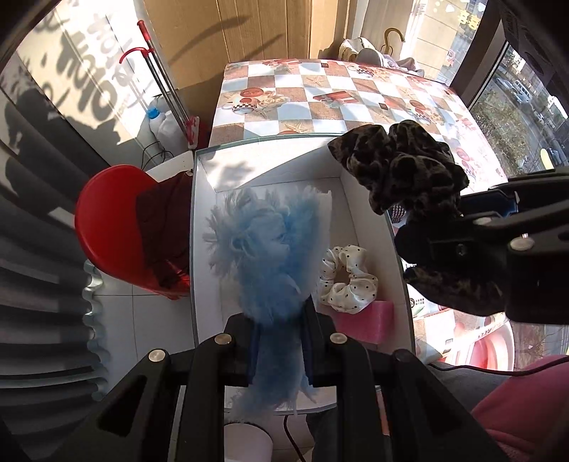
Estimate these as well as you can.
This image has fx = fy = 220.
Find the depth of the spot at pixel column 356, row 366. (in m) 0.061 meters
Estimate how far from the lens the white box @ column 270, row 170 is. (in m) 0.300 meters
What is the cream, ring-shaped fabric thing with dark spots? A hair scrunchie
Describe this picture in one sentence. A black gripper reaches over an open white box holding a fluffy light blue item, a cream spotted scrunchie and a pink object, next to a table with a checked cover and a red chair.
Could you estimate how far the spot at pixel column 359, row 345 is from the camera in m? 0.071 meters
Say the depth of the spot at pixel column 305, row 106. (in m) 0.388 meters
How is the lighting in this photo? Bright light comes in and casts clear shadows on the wall at the left.
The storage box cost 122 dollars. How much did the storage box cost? 122 dollars
